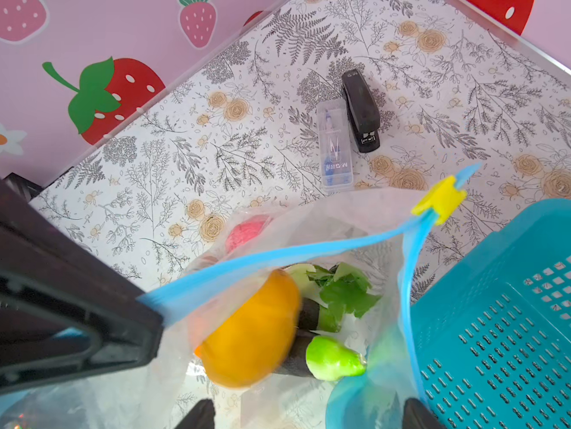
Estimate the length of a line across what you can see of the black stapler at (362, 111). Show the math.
True size ≈ 10.7 cm
Endpoints: (350, 70), (374, 150)
Size in the image = sqrt((374 - 350)^2 + (150 - 70)^2) = 84 px
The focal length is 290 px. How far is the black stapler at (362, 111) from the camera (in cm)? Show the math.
Depth = focal length * true size / size in the image = 290 * 10.7 / 84 = 36.9 cm
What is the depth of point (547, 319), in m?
0.30
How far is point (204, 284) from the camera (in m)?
0.09
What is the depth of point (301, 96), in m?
0.44
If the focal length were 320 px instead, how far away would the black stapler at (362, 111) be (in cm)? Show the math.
Depth = focal length * true size / size in the image = 320 * 10.7 / 84 = 40.8 cm
